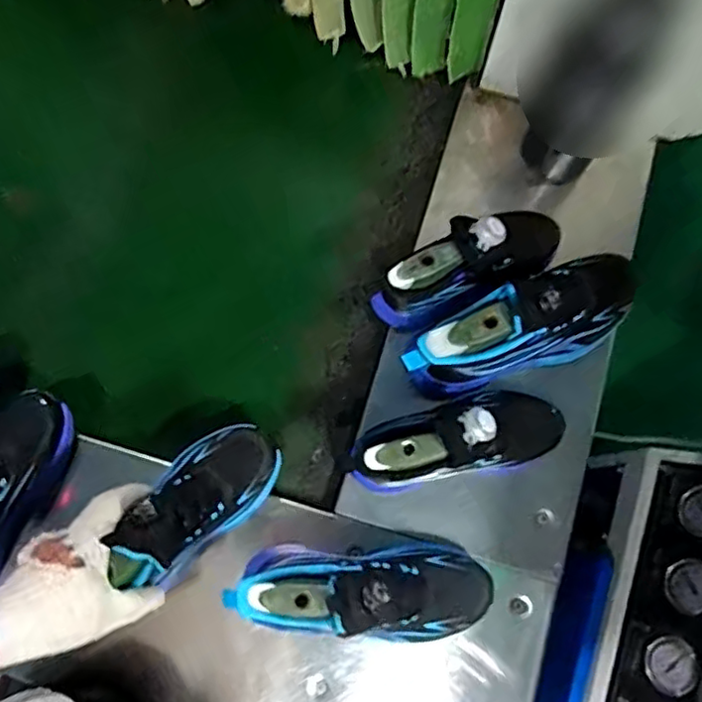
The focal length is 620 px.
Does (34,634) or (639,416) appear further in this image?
(639,416)

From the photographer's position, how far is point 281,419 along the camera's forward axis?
693 millimetres

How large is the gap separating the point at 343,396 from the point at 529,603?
28.6cm

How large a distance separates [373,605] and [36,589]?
265mm

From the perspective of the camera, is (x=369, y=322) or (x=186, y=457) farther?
(x=369, y=322)

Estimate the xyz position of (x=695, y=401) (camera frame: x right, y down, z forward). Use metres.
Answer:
(0.687, 0.100, 1.242)

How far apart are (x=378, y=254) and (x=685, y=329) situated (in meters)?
0.829

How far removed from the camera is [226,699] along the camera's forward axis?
0.765 metres

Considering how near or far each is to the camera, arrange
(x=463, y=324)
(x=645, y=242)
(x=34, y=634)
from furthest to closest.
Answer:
(x=645, y=242) > (x=463, y=324) > (x=34, y=634)

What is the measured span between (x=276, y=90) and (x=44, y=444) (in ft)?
1.734

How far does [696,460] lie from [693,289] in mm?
675

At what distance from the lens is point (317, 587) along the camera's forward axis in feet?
1.729

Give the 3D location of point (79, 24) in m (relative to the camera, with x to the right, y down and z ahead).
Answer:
(-0.343, -0.413, 0.788)

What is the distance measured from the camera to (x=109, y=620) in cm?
50.4

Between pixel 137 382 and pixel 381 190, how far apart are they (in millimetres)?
362

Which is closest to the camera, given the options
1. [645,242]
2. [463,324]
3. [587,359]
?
[463,324]

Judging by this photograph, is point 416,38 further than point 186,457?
Yes

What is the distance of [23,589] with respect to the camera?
0.488 meters

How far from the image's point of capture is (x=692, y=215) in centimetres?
122.2

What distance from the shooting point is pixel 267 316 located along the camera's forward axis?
0.714 meters

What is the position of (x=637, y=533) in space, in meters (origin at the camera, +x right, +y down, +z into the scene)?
(0.329, 0.210, 0.716)

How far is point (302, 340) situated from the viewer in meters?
0.707

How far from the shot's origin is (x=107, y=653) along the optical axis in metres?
0.653
